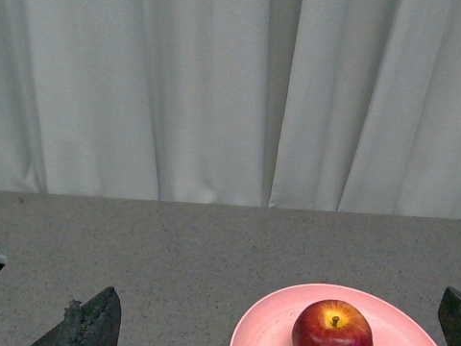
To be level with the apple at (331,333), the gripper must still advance 18.2 cm.
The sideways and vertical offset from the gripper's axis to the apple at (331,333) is 7.5 cm to the right and 19.6 cm down.
